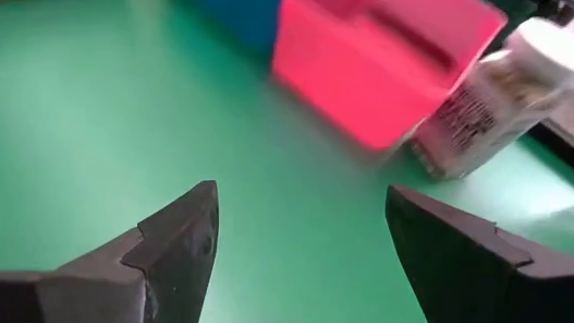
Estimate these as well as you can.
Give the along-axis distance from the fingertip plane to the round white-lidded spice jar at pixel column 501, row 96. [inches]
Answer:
4.1 in
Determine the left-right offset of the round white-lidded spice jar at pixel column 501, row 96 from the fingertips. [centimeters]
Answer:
right: 12.0 cm
